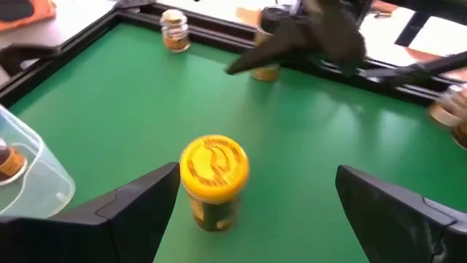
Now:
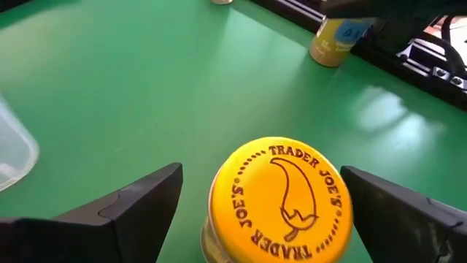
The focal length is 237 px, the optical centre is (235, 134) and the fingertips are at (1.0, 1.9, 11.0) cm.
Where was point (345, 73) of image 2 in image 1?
[282, 83]
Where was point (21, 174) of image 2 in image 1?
[68, 199]
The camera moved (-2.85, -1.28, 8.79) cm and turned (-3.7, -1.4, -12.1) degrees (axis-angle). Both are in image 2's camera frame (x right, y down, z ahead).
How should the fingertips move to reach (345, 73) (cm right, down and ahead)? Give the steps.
Same point in image 1: (282, 83)
Lens distortion: small
With the camera's turn undone = (282, 83) rotated by (3.7, 1.4, 12.1) degrees = (300, 78)
Shift in x = 300 - 345 = -45 px
Pixels from centre = 300 - 235 = 65 px
Depth = (focal length * move right - pixels from centre * move ahead) / shift = (237 * (-2.85) - 65 * 8.79) / (-45) = (-675.45 - 571.35) / (-45) = -1246.8 / (-45) = 27.7 cm
Right of the camera = (x - centre x) * depth / focal length = (345 - 235) * 27.7 / 237 = 12.9 cm
Down from the camera = (y - centre y) * depth / focal length = (73 - 134) * 27.7 / 237 = -7.1 cm
Offset = (right, down, depth) - fingertips = (12.9, -7.1, 27.7) - (1.0, 1.9, 11.0) = (11.9, -9.0, 16.7) cm
Would closing now pinch that exact spot? no
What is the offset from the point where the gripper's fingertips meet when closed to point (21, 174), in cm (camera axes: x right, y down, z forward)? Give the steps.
Same point in image 1: (68, 199)
Lens distortion: small
With the camera's turn undone = (68, 199) rotated by (3.7, 1.4, 12.1) degrees = (70, 147)
Shift in x = 70 - 21 = 49 px
Pixels from centre = 70 - 235 = -165 px
Depth = (focal length * move right - pixels from centre * move ahead) / shift = (237 * (-2.85) - (-165) * 8.79) / 49 = (-675.45 - (-1450.35)) / 49 = 774.9 / 49 = 15.8 cm
Right of the camera: about -14.5 cm
Down from the camera: about 2.7 cm
Offset = (right, down, depth) - fingertips = (-14.5, 2.7, 15.8) - (1.0, 1.9, 11.0) = (-15.5, 0.8, 4.8) cm
Would closing now pinch that exact spot? no
